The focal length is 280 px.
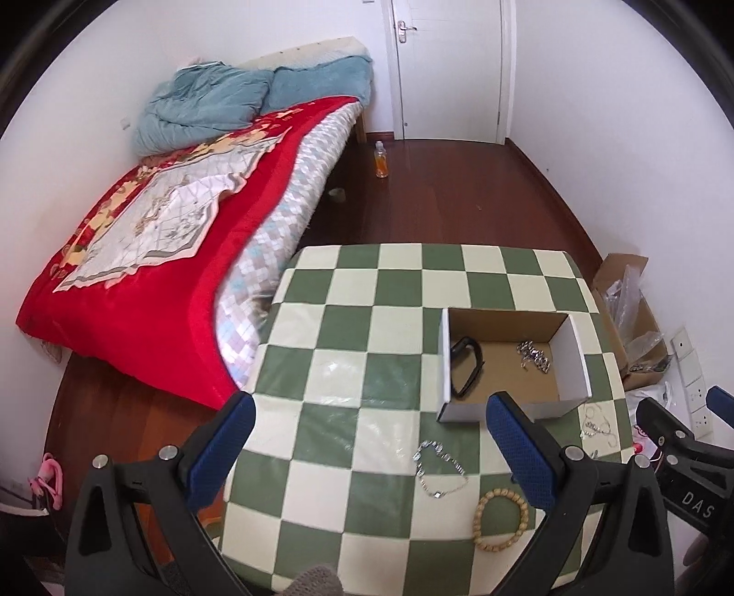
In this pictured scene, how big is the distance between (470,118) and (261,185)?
1.99 meters

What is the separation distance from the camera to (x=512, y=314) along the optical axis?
0.32 meters

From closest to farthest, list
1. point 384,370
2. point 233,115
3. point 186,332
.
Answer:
point 384,370
point 186,332
point 233,115

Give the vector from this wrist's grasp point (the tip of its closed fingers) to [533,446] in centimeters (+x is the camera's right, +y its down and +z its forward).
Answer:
(5.2, 0.8, -6.1)

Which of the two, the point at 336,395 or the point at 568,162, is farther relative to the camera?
the point at 568,162

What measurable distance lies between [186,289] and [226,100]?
5.305 ft

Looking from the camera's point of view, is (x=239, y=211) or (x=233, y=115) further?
(x=233, y=115)

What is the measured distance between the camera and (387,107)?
179.4cm

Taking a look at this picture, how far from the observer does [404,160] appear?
68.65 inches

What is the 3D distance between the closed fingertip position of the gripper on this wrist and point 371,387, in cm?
23.5

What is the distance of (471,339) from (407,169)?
1.62 meters

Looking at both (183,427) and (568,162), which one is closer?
(183,427)

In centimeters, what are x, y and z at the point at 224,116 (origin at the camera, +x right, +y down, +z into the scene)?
(-88.4, -118.5, 124.4)

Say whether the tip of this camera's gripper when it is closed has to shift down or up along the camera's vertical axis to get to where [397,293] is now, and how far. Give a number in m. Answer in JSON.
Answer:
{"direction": "up", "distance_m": 0.062}

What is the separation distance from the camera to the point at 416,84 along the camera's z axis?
1.60m

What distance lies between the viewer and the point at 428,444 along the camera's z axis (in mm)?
302

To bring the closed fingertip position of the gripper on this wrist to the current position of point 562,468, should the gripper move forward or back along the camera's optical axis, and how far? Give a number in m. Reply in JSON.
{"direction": "back", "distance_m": 0.073}

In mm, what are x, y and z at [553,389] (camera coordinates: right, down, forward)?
(255, 109, 316)

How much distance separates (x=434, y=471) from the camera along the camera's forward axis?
0.924 feet

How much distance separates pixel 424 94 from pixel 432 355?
2186 millimetres

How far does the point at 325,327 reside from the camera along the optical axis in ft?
1.38

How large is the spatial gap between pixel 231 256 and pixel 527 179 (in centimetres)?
186.4

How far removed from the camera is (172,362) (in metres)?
0.48

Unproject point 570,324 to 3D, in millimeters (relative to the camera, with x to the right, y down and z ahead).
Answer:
(264, 18, 298)

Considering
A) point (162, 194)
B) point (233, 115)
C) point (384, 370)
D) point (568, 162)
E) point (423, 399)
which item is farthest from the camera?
point (233, 115)

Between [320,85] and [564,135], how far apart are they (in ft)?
5.07

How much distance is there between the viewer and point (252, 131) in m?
1.18
